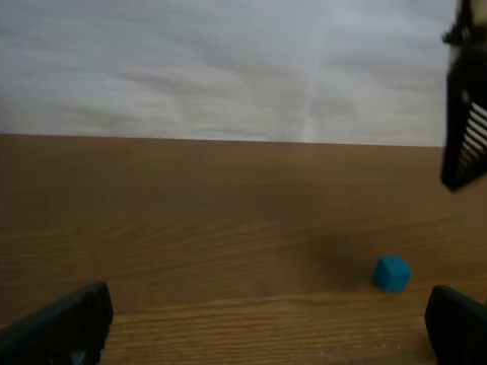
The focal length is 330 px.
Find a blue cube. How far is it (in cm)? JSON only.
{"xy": [392, 273], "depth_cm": 34.3}
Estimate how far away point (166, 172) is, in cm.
50.7
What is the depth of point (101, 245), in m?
0.356
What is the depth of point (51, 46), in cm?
50.7
